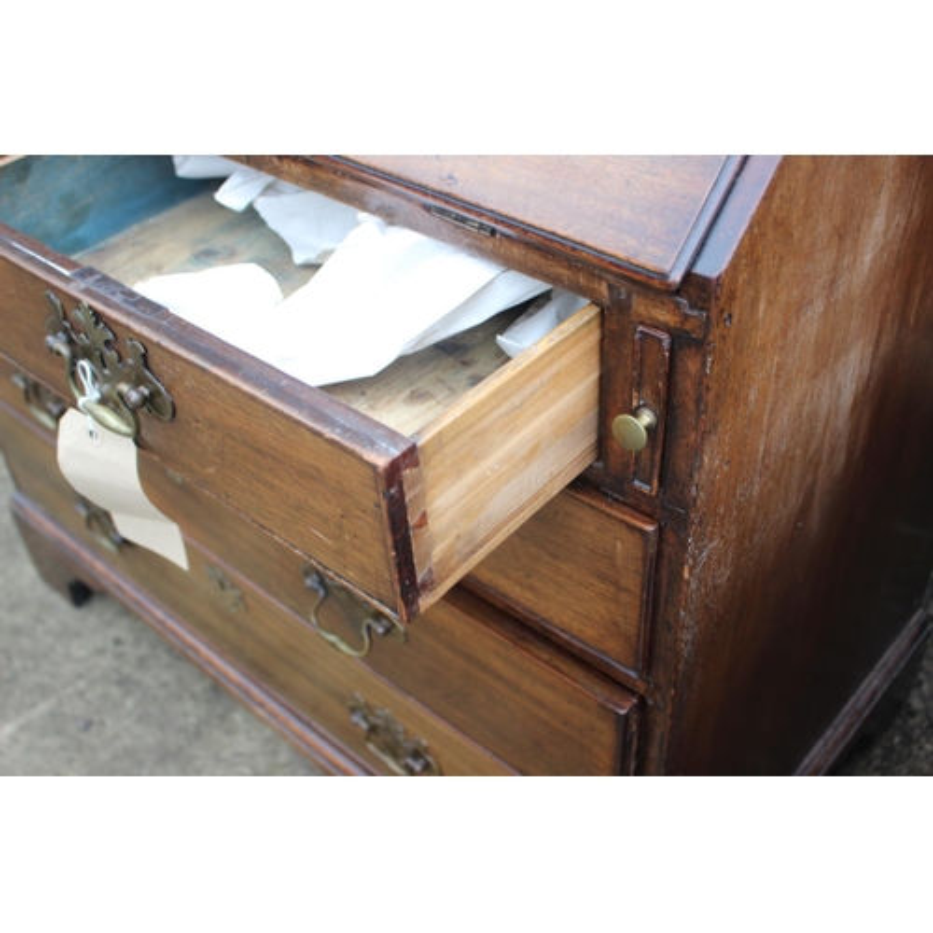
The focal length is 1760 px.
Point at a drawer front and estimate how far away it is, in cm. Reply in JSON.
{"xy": [579, 575], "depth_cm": 152.6}
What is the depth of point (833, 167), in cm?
131.3
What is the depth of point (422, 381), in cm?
144.9
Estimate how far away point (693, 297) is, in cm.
126.7
